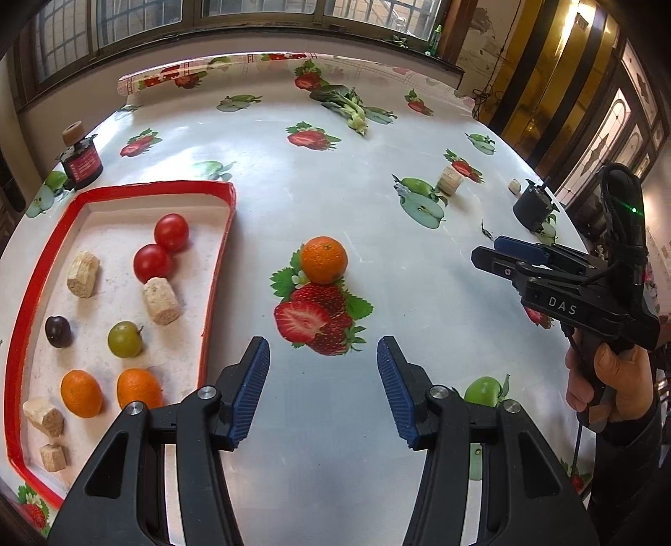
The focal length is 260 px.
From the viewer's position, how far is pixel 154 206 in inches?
8.55

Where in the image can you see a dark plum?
[58,332]

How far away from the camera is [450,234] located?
0.263 meters

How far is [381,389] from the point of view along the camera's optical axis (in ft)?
0.545

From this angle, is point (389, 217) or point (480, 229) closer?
point (389, 217)

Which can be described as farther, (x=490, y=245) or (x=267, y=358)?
(x=490, y=245)

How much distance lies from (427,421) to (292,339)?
4.82 inches

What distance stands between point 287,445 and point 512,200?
1.584 feet

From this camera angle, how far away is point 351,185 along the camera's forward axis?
277mm

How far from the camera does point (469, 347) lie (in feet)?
0.631

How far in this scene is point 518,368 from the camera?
7.36 inches

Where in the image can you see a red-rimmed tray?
(214,268)

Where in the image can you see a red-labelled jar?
[80, 157]

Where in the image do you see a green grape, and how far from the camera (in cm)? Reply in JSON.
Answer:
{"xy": [124, 338], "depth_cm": 13.2}

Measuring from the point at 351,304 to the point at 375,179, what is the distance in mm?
171

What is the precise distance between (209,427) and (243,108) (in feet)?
1.510

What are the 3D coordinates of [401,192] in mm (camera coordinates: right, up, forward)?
(94, 99, 287)

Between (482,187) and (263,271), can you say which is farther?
(482,187)

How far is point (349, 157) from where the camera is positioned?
31.1 cm

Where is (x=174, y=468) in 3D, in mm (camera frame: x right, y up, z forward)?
(-96, -124, 111)

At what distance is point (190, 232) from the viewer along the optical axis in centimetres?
20.8
